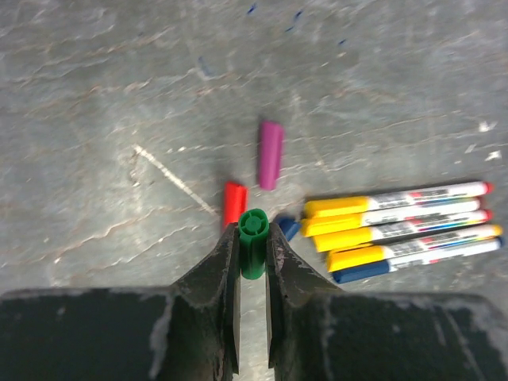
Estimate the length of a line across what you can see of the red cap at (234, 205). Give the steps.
True size ≈ 1.4 cm
Edges: (223, 204), (246, 206)
Size in pixels = √((246 - 223)² + (206 - 204)²) = 23 px
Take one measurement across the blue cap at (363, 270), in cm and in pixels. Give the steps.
True size ≈ 4.1 cm
Edges: (333, 278), (388, 265)
Size in pixels = √((388 - 333)² + (278 - 265)²) = 57 px
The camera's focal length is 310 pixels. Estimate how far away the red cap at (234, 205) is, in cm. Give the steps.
Distance from the camera = focal length × true size / size in pixels = 310 × 1.4 / 23 = 18.9 cm
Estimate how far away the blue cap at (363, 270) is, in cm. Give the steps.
Distance from the camera = focal length × true size / size in pixels = 310 × 4.1 / 57 = 22.3 cm
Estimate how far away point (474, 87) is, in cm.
21.4
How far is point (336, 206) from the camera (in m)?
0.203
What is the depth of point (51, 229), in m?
0.185
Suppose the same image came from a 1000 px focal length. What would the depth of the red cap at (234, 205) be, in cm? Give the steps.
Distance from the camera = focal length × true size / size in pixels = 1000 × 1.4 / 23 = 60.9 cm
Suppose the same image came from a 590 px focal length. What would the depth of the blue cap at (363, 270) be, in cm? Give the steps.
Distance from the camera = focal length × true size / size in pixels = 590 × 4.1 / 57 = 42.4 cm
